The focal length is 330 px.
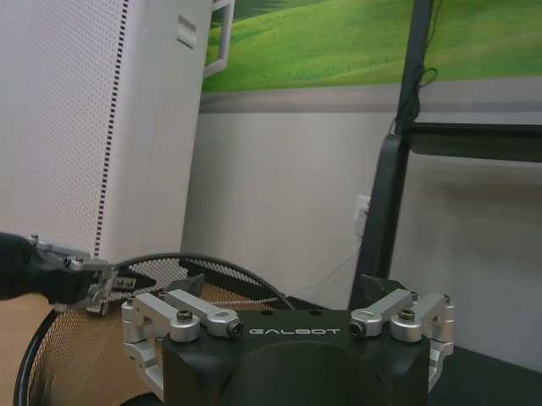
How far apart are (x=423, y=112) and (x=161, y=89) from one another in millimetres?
740

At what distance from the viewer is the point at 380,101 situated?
3.256ft

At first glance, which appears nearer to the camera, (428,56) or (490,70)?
(490,70)

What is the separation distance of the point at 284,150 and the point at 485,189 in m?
0.617

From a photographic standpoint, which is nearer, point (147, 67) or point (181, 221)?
point (147, 67)

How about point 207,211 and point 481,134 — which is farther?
point 207,211

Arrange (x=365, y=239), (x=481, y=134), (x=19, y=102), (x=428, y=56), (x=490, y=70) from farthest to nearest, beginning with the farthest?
1. (x=19, y=102)
2. (x=428, y=56)
3. (x=490, y=70)
4. (x=365, y=239)
5. (x=481, y=134)

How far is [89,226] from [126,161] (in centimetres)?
20.1

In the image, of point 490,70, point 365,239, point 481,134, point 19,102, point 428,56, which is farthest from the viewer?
point 19,102

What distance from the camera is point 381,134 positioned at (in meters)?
0.987

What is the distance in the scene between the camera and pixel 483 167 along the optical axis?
2.770 ft

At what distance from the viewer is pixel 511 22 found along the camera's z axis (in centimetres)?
82.2

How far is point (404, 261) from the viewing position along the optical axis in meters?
0.943

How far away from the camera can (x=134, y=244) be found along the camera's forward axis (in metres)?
0.934

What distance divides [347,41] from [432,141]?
528 mm

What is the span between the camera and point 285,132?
116.7 centimetres

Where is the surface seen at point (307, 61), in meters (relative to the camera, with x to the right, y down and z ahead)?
(0.142, -0.491, 1.126)

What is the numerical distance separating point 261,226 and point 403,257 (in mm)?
497

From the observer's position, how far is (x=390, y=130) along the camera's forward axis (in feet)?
3.186

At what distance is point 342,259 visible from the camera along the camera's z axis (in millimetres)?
1042

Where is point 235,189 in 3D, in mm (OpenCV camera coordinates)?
(-121, -62, 1282)

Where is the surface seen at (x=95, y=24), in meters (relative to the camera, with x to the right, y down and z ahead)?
(-0.463, -0.492, 0.891)

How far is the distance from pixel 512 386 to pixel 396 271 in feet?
1.167
